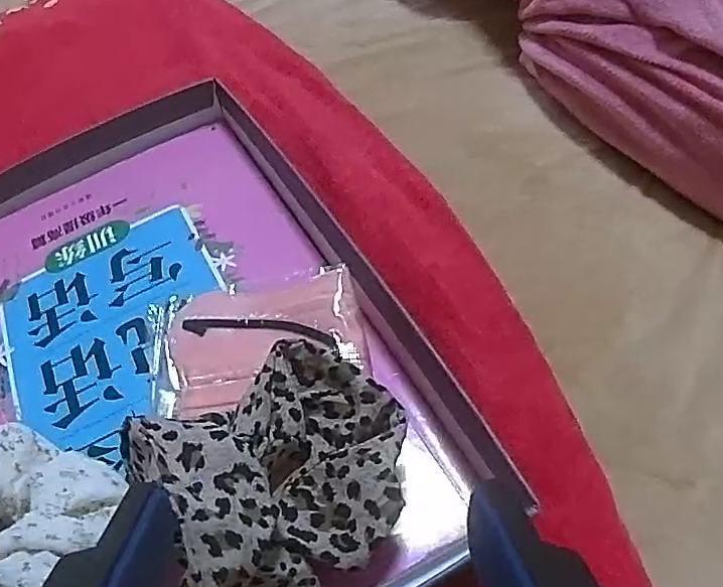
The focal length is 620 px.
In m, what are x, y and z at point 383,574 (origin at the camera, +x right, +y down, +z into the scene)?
(0.008, 0.095, 0.196)

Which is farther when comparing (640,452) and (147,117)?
(147,117)

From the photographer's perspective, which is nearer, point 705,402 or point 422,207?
point 705,402

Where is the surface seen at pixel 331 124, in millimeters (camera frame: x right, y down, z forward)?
(-17, -100, 355)

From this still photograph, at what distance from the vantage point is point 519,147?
1.151 ft

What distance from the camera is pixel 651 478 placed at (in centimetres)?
22.3

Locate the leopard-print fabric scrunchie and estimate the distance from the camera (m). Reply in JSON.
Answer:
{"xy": [276, 495], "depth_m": 0.187}

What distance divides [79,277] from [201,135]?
0.387 ft

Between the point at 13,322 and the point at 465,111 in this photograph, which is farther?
the point at 465,111

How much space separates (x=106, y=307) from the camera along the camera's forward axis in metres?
0.284

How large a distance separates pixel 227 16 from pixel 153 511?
46.8cm

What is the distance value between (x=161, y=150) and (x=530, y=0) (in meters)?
0.263

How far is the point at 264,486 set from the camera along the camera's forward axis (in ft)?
0.573

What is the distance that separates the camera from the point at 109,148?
0.345 m

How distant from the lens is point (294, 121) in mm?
360

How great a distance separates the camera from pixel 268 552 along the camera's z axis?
0.565 feet

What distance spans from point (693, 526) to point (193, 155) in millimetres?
322

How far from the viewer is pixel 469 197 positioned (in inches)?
12.81
